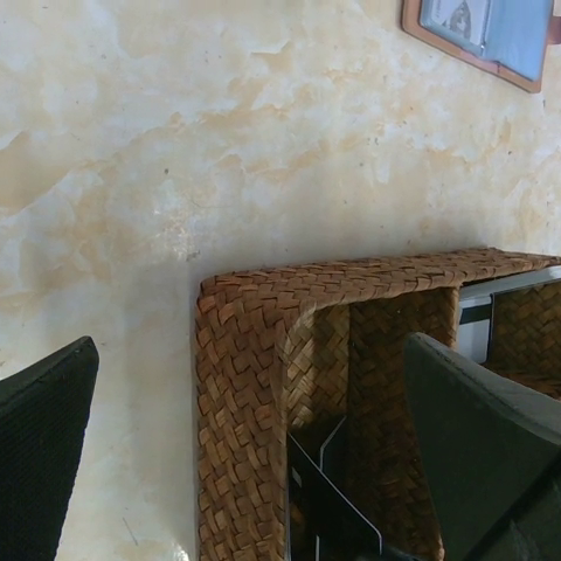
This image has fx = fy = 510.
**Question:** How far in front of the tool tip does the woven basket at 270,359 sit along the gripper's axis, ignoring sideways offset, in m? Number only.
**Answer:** 0.029

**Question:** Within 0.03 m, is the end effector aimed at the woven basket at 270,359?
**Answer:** no

